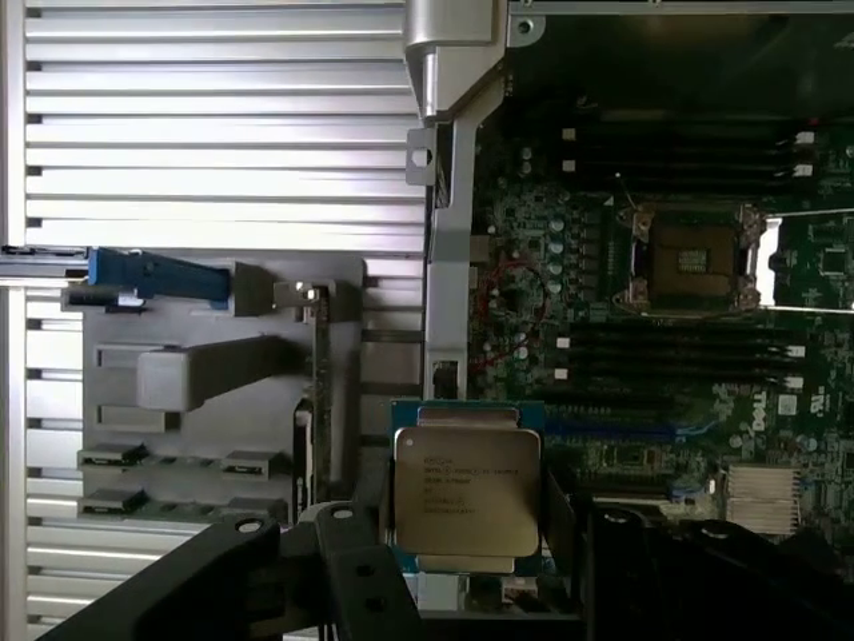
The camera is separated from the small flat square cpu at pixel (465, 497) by 0.136 m.
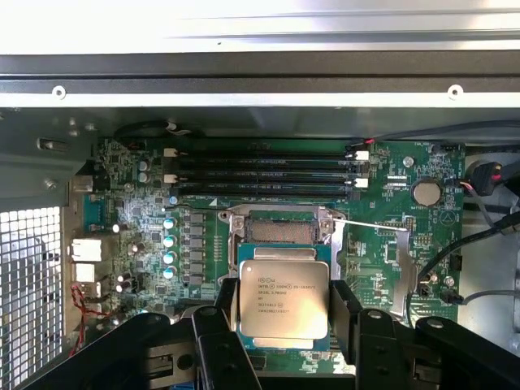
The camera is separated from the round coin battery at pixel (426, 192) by 0.250 m.
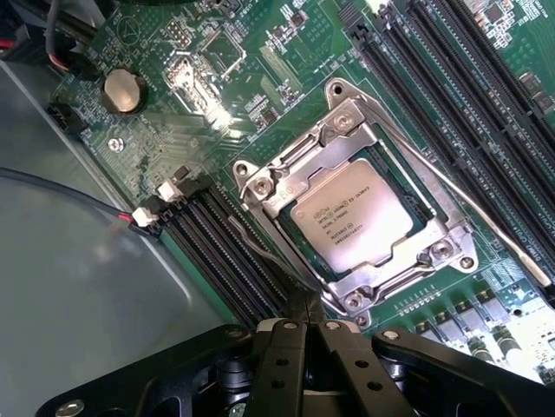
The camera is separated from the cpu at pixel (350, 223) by 0.152 m.
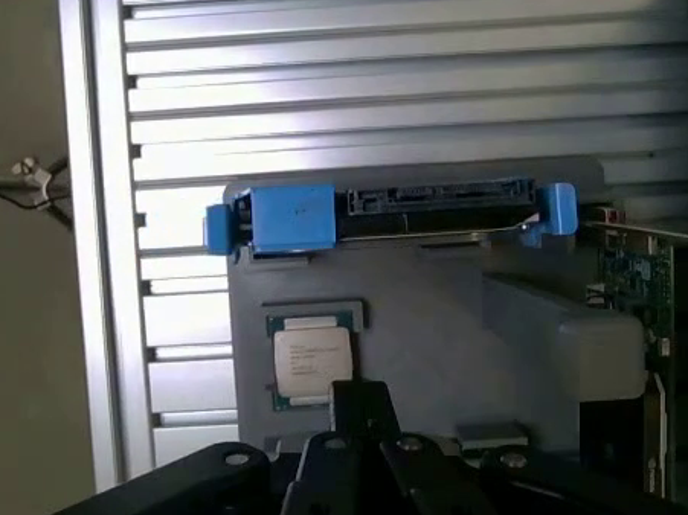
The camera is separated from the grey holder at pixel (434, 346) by 0.338 m.
